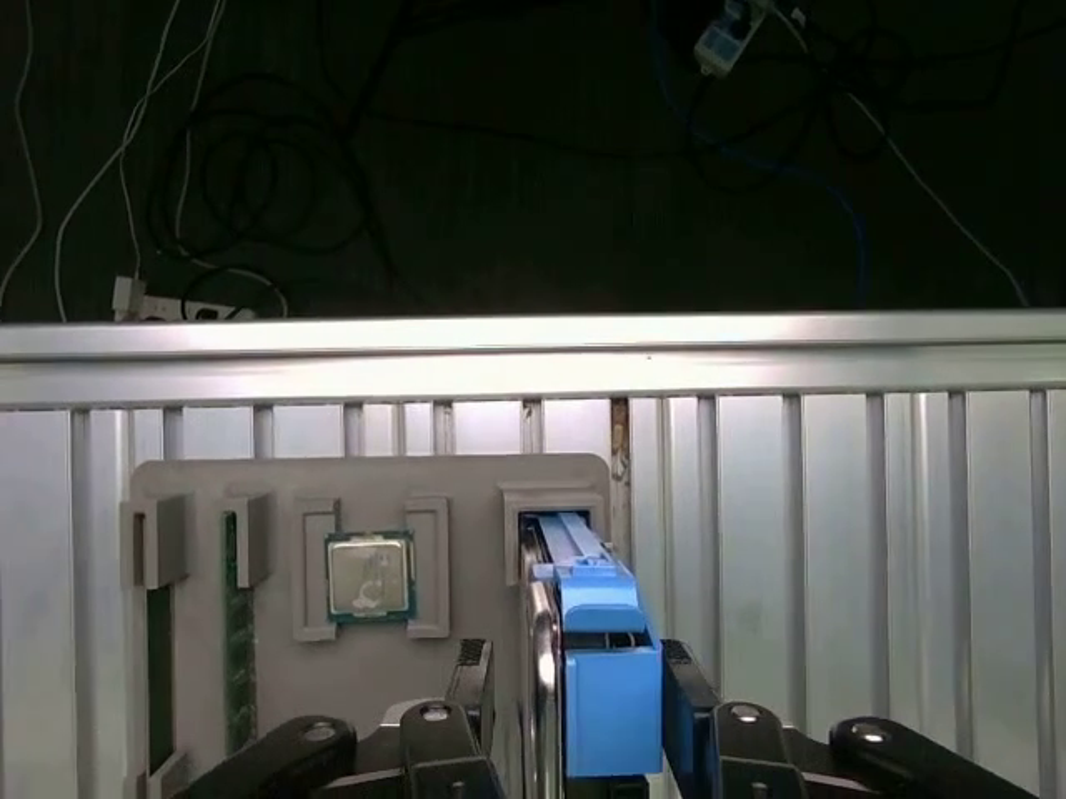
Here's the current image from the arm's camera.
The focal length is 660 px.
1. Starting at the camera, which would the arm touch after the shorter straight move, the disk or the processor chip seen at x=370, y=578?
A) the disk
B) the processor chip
A
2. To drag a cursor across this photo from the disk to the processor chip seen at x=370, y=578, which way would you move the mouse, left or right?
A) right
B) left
B
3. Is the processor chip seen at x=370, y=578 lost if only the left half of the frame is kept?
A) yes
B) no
B
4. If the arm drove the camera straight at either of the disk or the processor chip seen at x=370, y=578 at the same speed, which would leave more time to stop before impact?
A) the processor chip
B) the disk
A
